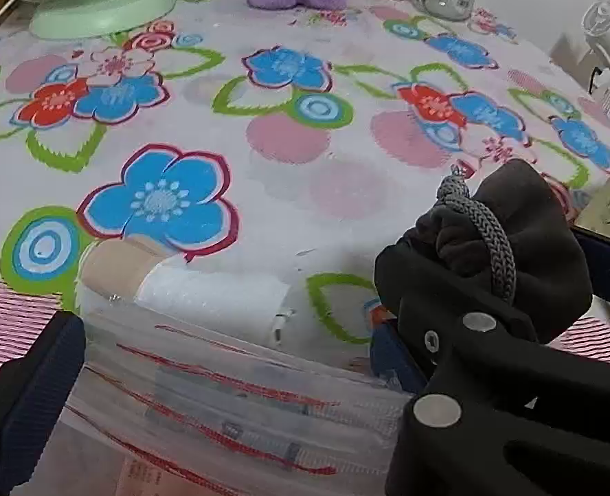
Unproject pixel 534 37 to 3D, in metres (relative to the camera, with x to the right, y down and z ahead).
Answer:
(0.494, -0.404, 0.700)

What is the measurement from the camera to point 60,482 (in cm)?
12.1

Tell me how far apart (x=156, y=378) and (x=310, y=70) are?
0.966 feet

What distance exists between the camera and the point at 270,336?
0.156m

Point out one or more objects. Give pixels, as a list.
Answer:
- clear ribbed plastic bag (241, 404)

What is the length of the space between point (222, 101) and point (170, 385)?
0.232 metres

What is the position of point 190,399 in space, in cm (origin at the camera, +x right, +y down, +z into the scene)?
(-2.8, 4.0, 10.3)

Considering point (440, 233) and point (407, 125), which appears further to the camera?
point (407, 125)

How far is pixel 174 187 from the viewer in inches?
8.87

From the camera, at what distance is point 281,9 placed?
42.6cm

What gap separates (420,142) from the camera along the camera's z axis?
0.283 m

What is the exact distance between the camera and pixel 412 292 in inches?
4.02

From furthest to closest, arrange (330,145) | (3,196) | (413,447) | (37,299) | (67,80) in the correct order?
(67,80)
(330,145)
(3,196)
(37,299)
(413,447)

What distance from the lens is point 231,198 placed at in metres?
0.226

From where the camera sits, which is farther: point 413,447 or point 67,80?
point 67,80

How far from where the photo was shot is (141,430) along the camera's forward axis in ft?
0.336

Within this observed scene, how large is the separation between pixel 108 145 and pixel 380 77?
9.05 inches

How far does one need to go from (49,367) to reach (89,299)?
0.103 metres
